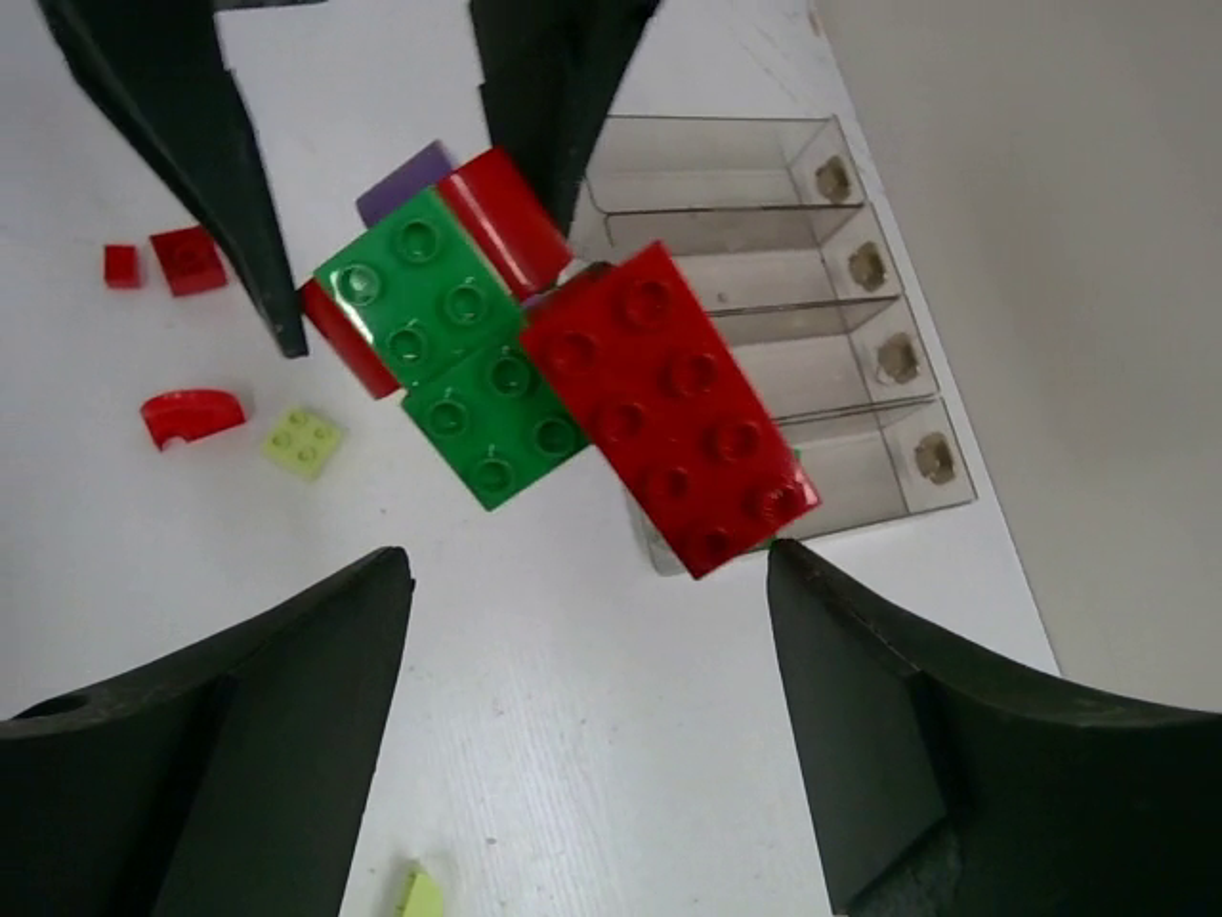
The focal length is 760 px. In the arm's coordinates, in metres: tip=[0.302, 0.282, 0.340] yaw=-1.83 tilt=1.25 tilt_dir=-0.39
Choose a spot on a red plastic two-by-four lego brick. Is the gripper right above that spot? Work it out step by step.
Red plastic two-by-four lego brick: at (625, 344)
Spot straight below the gripper: (399, 679)
Offset right in the image ≈ -0.002 m
Offset up in the image ≈ 0.036 m
Image right, in the arm's axes = (cos(yaw), sin(yaw)) = (cos(-1.83), sin(-1.83)) = (-0.256, -0.967)
Image up, in the arm's axes = (-sin(yaw), cos(yaw)) = (0.967, -0.256)
Move = offset right · image right + offset up · image up = -0.002 · (-0.256, -0.967) + 0.036 · (0.967, -0.256) = (0.035, -0.007) m
New position = tip + move = (0.302, 0.282) + (0.035, -0.007) = (0.337, 0.275) m
Distance to move = √(0.035² + (-0.007)²) = 0.036 m
Lined up (within 0.02 m)? 0.036 ≥ 0.02, so no
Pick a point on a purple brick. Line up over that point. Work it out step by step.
Purple brick: at (430, 163)
Spot straight below the gripper: (399, 679)
Offset right in the image ≈ -0.034 m, ignoring height (the point only appears right of the landing spot because of the viewpoint)
Offset up in the image ≈ 0.129 m
Image right, in the arm's axes = (cos(yaw), sin(yaw)) = (cos(-1.83), sin(-1.83)) = (-0.256, -0.967)
Image up, in the arm's axes = (-sin(yaw), cos(yaw)) = (0.967, -0.256)
Move = offset right · image right + offset up · image up = -0.034 · (-0.256, -0.967) + 0.129 · (0.967, -0.256) = (0.133, 0.000) m
New position = tip + move = (0.302, 0.282) + (0.133, 0.000) = (0.435, 0.282) m
Distance to move = √(0.133² + 0.000²) = 0.133 m
Lined up before the move (within 0.02 m)? 0.133 ≥ 0.02, so no
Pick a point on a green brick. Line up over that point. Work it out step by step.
Green brick: at (413, 281)
Spot straight below the gripper: (399, 679)
Offset right in the image ≈ -0.038 m
Offset up in the image ≈ 0.059 m
Image right, in the arm's axes = (cos(yaw), sin(yaw)) = (cos(-1.83), sin(-1.83)) = (-0.256, -0.967)
Image up, in the arm's axes = (-sin(yaw), cos(yaw)) = (0.967, -0.256)
Move = offset right · image right + offset up · image up = -0.038 · (-0.256, -0.967) + 0.059 · (0.967, -0.256) = (0.067, 0.022) m
New position = tip + move = (0.302, 0.282) + (0.067, 0.022) = (0.369, 0.304) m
Distance to move = √(0.067² + 0.022²) = 0.071 m
Lined up before the move (within 0.02 m)? 0.071 ≥ 0.02, so no
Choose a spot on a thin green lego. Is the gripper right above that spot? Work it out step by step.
Thin green lego: at (302, 440)
Spot straight below the gripper: (399, 679)
Offset right in the image ≈ -0.068 m
Offset up in the image ≈ 0.128 m
Image right, in the arm's axes = (cos(yaw), sin(yaw)) = (cos(-1.83), sin(-1.83)) = (-0.256, -0.967)
Image up, in the arm's axes = (-sin(yaw), cos(yaw)) = (0.967, -0.256)
Move = offset right · image right + offset up · image up = -0.068 · (-0.256, -0.967) + 0.128 · (0.967, -0.256) = (0.141, 0.033) m
New position = tip + move = (0.302, 0.282) + (0.141, 0.033) = (0.443, 0.315) m
Distance to move = √(0.141² + 0.033²) = 0.145 m
Lined up (within 0.02 m)? 0.145 ≥ 0.02, so no
